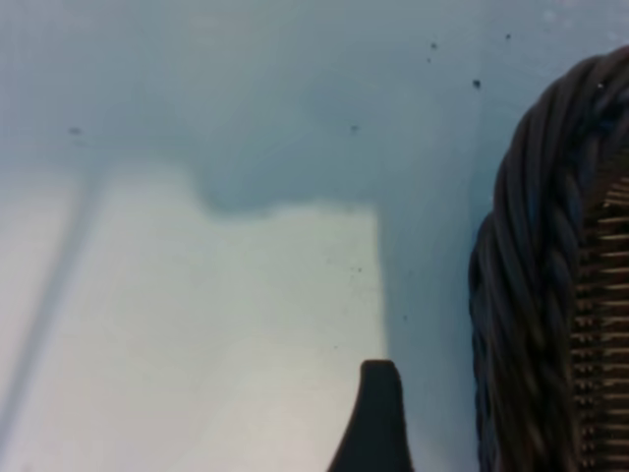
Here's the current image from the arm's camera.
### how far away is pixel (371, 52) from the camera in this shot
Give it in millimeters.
About 185 millimeters.

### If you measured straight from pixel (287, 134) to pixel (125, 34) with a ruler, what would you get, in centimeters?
About 6.8 centimeters.

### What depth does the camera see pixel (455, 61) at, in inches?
About 7.4 inches.

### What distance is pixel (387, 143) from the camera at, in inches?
About 7.4 inches.

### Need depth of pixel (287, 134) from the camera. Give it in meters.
About 0.183 meters.

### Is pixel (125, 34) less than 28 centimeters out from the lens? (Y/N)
Y.

